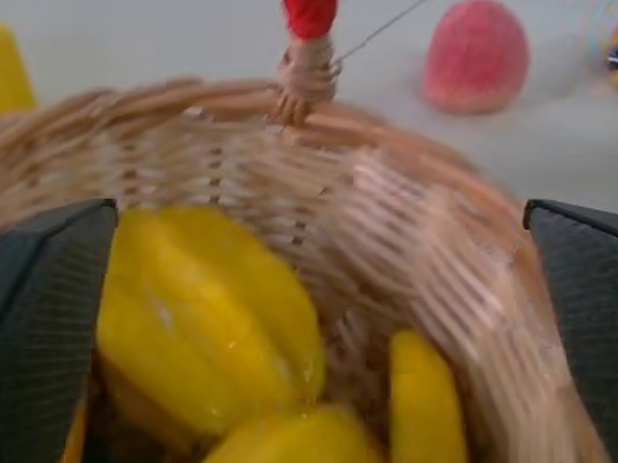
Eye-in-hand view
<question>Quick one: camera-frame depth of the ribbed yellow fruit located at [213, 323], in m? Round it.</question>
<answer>approximately 0.19 meters</answer>
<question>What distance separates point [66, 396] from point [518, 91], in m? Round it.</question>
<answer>approximately 0.35 meters</answer>
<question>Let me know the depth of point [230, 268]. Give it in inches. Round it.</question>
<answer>approximately 8 inches</answer>
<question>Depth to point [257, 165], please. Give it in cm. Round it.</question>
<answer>approximately 22 centimeters</answer>
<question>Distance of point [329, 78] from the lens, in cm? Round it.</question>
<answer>approximately 19 centimeters</answer>
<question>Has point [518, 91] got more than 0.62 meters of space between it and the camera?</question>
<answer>no</answer>
